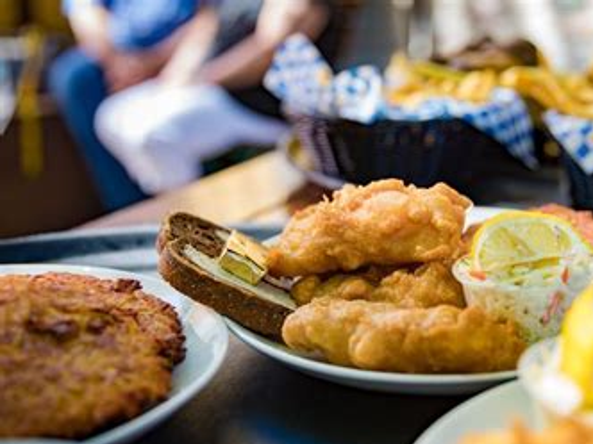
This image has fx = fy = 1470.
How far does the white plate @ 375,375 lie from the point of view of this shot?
I'd estimate 0.902 meters.
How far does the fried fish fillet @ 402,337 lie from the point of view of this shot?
I'd estimate 0.916 meters.
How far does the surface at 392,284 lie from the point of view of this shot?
I'd estimate 0.998 meters.
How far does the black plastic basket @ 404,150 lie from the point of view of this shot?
I'd estimate 1.404 meters.
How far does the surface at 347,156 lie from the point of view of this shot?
I'd estimate 1.419 meters.
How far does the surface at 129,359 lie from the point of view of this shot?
I'd estimate 0.889 meters.
